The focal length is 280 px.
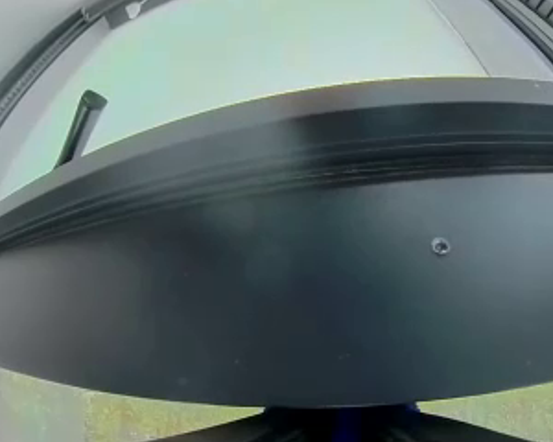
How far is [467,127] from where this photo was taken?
7.5 cm

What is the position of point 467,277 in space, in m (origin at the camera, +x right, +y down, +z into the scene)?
(0.061, 0.017, 0.074)

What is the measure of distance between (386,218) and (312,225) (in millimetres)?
26

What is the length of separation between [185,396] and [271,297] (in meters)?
0.046

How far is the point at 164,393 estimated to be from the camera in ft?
0.288

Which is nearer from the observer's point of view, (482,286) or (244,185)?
(482,286)

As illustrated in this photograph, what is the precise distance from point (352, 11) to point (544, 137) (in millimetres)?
361

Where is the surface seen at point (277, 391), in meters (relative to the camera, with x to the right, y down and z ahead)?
(-0.002, 0.052, 0.076)

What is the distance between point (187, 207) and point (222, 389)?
0.064 metres

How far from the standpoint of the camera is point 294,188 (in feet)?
0.358

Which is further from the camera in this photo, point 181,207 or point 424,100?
point 181,207

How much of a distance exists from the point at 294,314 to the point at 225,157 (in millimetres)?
58

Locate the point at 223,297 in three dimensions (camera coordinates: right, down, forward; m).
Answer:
(-0.019, 0.027, 0.099)

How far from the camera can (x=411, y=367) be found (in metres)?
0.066

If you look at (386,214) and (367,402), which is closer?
(367,402)

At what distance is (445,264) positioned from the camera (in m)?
0.078

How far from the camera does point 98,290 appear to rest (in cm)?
10.0

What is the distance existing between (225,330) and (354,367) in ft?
0.150

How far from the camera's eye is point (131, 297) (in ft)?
0.314

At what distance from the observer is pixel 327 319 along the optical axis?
84 millimetres

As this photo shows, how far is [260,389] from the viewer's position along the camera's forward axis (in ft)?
0.257
